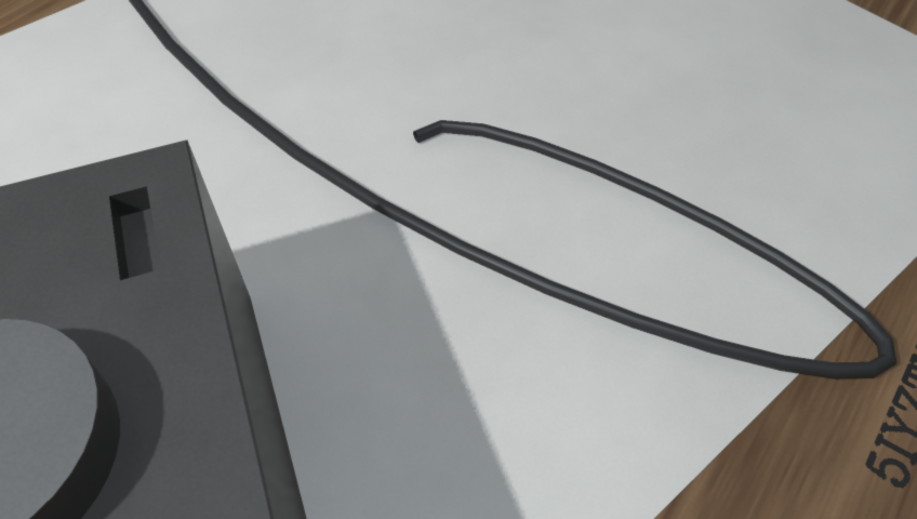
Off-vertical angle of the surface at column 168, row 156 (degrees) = 90
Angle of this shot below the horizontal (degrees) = 53
